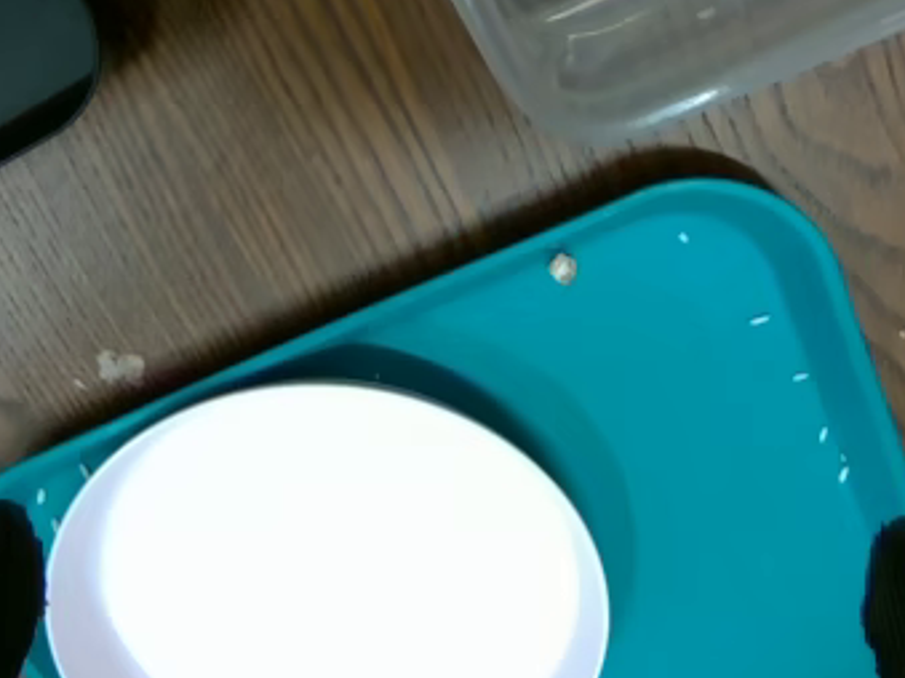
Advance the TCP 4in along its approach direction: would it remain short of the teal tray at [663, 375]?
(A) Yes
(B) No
A
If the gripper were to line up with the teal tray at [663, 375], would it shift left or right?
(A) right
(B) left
A
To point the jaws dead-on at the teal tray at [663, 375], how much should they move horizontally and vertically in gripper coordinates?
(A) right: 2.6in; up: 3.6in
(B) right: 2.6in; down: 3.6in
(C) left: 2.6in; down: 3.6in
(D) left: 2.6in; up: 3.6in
B
